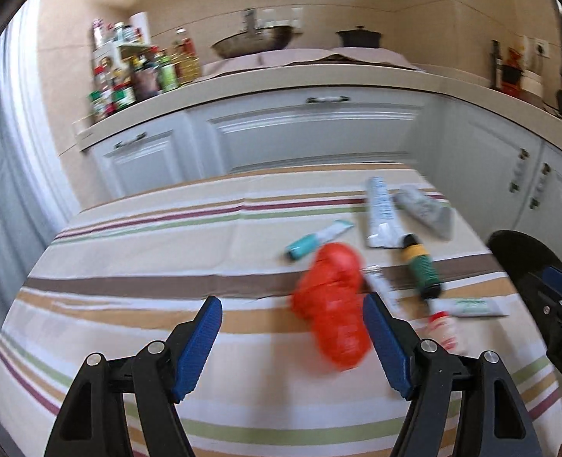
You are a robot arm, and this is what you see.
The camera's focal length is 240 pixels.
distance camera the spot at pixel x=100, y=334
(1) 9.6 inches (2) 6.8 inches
2

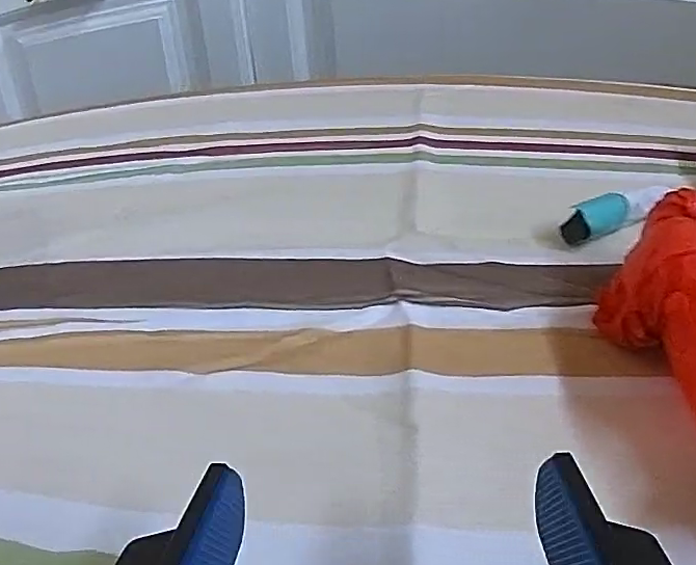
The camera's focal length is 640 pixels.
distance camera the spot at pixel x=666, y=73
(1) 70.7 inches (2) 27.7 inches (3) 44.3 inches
2

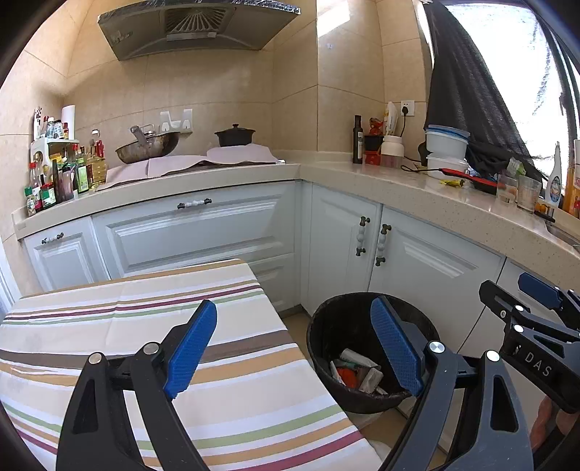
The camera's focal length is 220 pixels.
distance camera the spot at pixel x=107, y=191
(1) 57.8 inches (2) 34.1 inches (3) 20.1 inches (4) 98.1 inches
3

